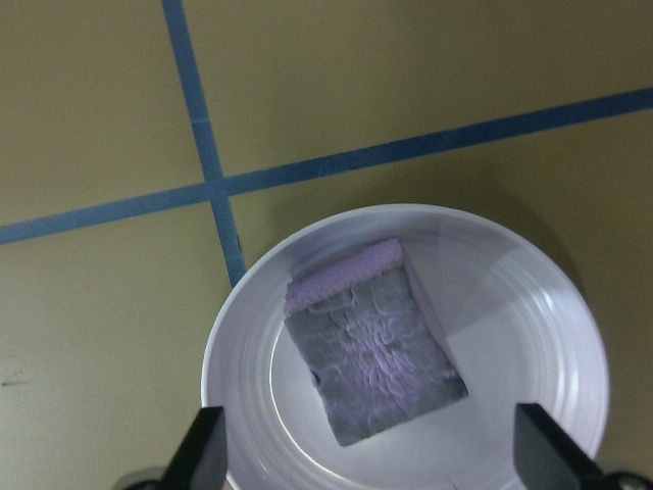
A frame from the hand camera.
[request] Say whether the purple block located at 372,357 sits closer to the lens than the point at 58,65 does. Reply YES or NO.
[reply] YES
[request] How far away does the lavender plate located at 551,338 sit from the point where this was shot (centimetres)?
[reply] 23.5 cm
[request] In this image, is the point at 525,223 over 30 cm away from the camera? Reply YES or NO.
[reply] NO
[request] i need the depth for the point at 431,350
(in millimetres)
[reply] 186 mm
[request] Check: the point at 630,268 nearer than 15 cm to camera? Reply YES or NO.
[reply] NO
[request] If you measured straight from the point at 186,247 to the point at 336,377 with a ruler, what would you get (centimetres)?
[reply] 11.0 cm
